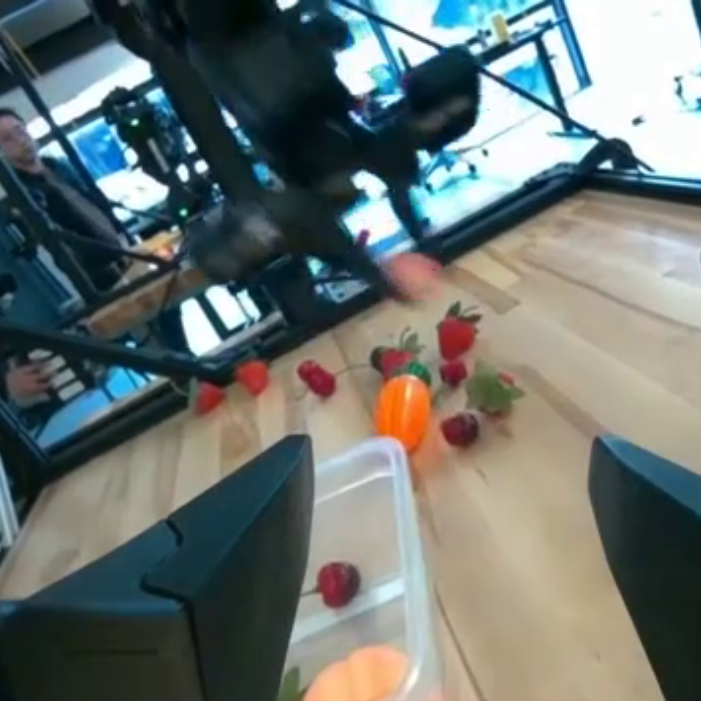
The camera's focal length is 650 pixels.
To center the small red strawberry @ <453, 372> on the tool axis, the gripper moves 2.3 cm right and 13.1 cm down.
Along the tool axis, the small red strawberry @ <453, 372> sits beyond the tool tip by 36.6 cm.
